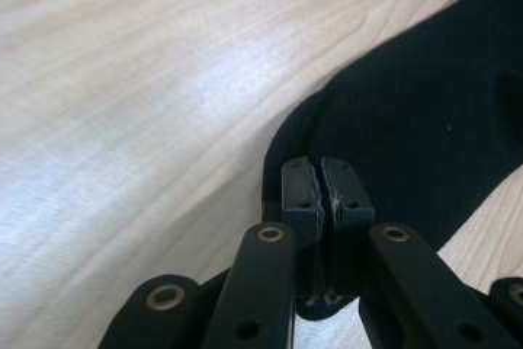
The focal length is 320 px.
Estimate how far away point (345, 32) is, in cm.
15.4
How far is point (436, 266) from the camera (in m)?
0.06
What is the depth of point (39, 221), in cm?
9.5
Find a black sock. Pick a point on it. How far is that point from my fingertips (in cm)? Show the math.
Where the fingertips would meet: pixel (311, 195), depth ~ 11.4 cm
Black sock: pixel (461, 98), depth ~ 16.2 cm
Forward = object depth - fingertip depth = 16.2 - 11.4 = 4.8 cm
Right of the fingertips ~ 8.1 cm
Down from the fingertips ~ -4.7 cm
Distance = sqrt(forward**2 + right**2 + down**2) = sqrt(4.8**2 + 8.1**2 + (-4.7)**2) = 10.5 cm
